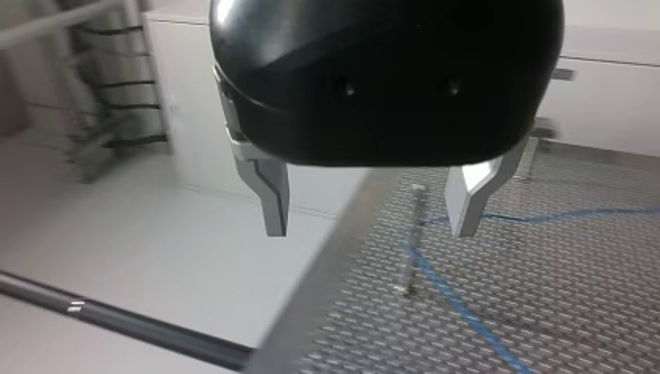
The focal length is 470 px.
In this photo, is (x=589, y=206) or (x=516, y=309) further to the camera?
(x=589, y=206)

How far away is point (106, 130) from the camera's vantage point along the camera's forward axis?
204.9 centimetres

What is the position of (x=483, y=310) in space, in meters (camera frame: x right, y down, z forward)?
(0.173, 0.128, 0.555)

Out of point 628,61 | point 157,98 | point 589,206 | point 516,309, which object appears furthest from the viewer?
point 157,98

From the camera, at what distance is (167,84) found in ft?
5.709

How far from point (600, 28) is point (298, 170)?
102.2 cm

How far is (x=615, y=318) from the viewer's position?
21.48 inches

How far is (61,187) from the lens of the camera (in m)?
1.995

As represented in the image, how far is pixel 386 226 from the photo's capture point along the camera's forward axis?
27.17 inches

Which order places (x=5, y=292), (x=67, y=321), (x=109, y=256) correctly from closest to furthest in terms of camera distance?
1. (x=5, y=292)
2. (x=67, y=321)
3. (x=109, y=256)

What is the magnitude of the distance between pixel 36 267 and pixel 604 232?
167.2cm

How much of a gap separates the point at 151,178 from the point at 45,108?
2.451 feet

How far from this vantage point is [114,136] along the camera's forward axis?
210.8 cm

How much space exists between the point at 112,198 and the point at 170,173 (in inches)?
10.24

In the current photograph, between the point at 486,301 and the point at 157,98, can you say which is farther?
the point at 157,98

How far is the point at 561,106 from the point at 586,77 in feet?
0.303

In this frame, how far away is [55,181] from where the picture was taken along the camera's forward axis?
2035 millimetres

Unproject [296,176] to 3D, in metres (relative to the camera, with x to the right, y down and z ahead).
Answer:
(-0.144, -0.092, 1.749)

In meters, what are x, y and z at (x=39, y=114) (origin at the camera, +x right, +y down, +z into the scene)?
(-1.457, -0.429, 2.337)

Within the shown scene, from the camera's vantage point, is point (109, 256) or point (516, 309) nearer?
point (516, 309)

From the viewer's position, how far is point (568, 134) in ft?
4.252

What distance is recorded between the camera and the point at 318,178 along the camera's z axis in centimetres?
171.7

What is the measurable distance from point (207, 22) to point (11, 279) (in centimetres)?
112.7
